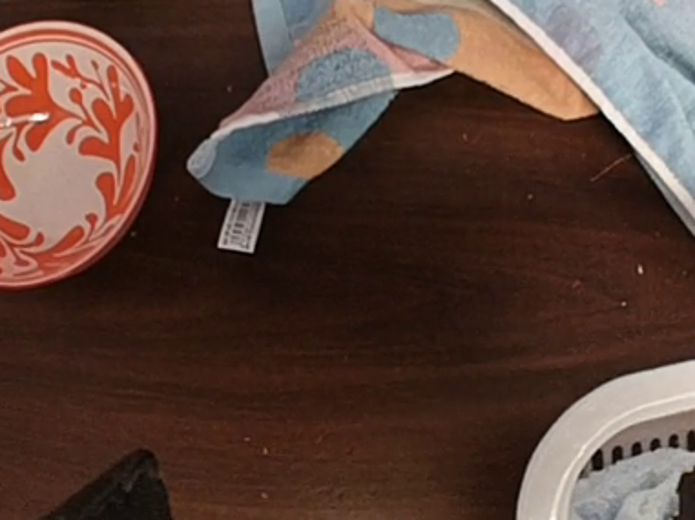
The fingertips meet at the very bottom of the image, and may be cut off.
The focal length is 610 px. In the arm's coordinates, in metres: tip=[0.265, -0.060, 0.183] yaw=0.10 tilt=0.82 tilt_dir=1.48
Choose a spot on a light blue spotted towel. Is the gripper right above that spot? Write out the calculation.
Light blue spotted towel: pixel (376, 4)
Where the gripper would land: (346, 442)
Gap right in the image ≈ 0.005 m
Gap up in the image ≈ 0.212 m
Image right, in the arm's axes = (cos(yaw), sin(yaw)) = (cos(0.10), sin(0.10)) = (0.995, 0.100)
Image up, in the arm's axes = (-sin(yaw), cos(yaw)) = (-0.100, 0.995)
Move = gap right * image right + gap up * image up = 0.005 * (0.995, 0.100) + 0.212 * (-0.100, 0.995) = (-0.016, 0.211) m
Goal = tip + move = (0.265, -0.060) + (-0.016, 0.211) = (0.249, 0.151) m
Length of the move = sqrt((-0.016)^2 + 0.211^2) = 0.212 m
Lined up (within 0.02 m)? 0.212 >= 0.02, so no
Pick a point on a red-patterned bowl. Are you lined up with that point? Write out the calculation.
Red-patterned bowl: pixel (31, 159)
Where the gripper would land: (346, 442)
Gap right in the image ≈ -0.157 m
Gap up in the image ≈ 0.115 m
Image right, in the arm's axes = (cos(yaw), sin(yaw)) = (cos(0.10), sin(0.10)) = (0.995, 0.100)
Image up, in the arm's axes = (-sin(yaw), cos(yaw)) = (-0.100, 0.995)
Move = gap right * image right + gap up * image up = -0.157 * (0.995, 0.100) + 0.115 * (-0.100, 0.995) = (-0.168, 0.099) m
Goal = tip + move = (0.265, -0.060) + (-0.168, 0.099) = (0.097, 0.039) m
Length of the move = sqrt((-0.168)^2 + 0.099^2) = 0.195 m
Lined up (within 0.02 m)? 0.195 >= 0.02, so no
